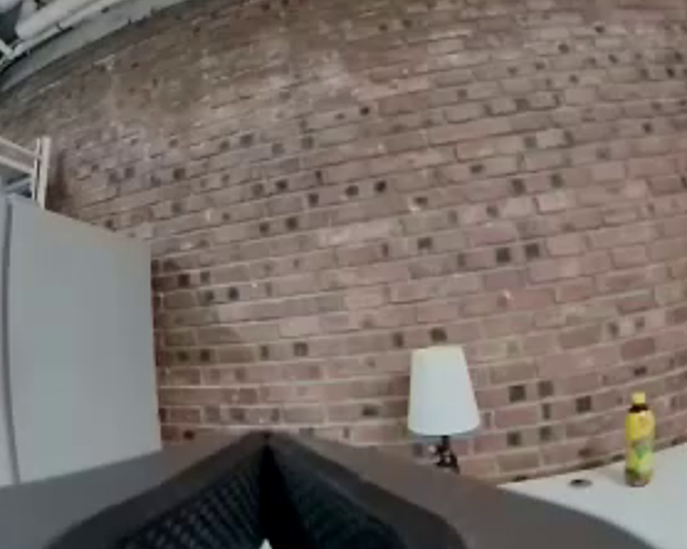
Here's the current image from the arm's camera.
From where this photo was taken, how far away is the surface at (40, 92)? Report lengths in millimeters. Format: JSON
Answer:
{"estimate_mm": 1265}
Let me know the depth of the surface at (55, 278). Report lengths in millimeters. Format: JSON
Answer:
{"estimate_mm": 634}
Camera-to-surface at (586, 110) range? Report lengths in millimeters. Format: JSON
Answer:
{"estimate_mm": 974}
Find the depth of the surface at (611, 208). Report lengths in millimeters. Format: JSON
Answer:
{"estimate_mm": 941}
